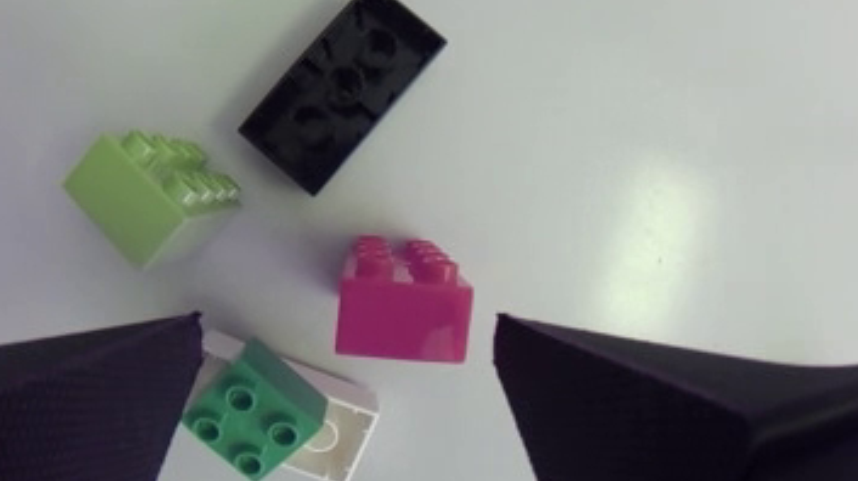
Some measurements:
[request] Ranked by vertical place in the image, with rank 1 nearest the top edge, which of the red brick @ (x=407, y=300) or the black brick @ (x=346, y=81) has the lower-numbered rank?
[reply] The black brick.
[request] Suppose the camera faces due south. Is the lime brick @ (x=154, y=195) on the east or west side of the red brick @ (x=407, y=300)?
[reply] East.
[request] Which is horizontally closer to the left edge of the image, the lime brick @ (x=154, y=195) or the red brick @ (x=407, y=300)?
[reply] The lime brick.
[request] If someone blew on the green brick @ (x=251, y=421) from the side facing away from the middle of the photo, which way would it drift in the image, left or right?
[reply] Right.
